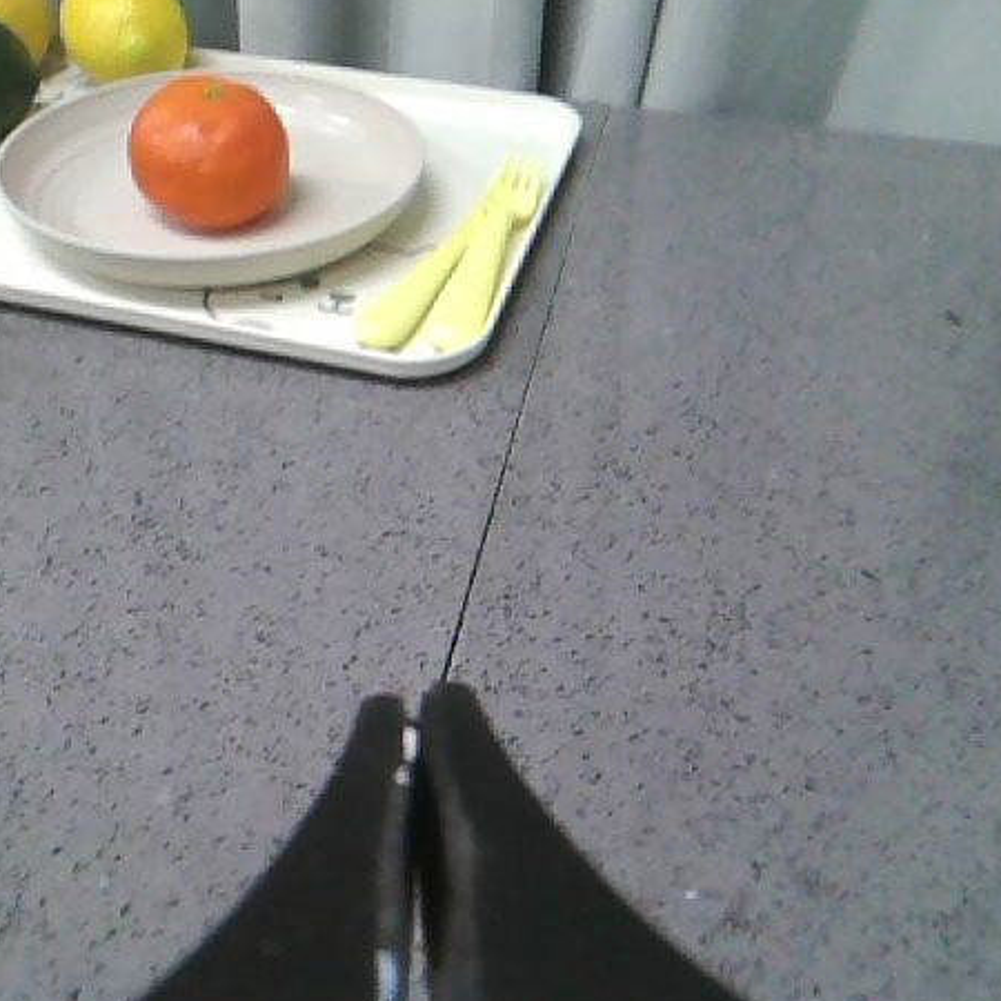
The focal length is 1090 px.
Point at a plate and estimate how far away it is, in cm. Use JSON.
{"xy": [359, 154], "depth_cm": 58.6}
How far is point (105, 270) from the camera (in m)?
0.467
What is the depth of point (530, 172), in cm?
54.8
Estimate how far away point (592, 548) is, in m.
0.364
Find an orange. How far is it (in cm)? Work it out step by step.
Location: (210, 136)
Edges: (130, 152), (288, 152)
Size in the image = 288 − 130 = 158 px
Real size ≈ 6.9 cm
Distance = focal length × real size ÷ size in the image = 1090 × 6.9 ÷ 158 = 47.6 cm
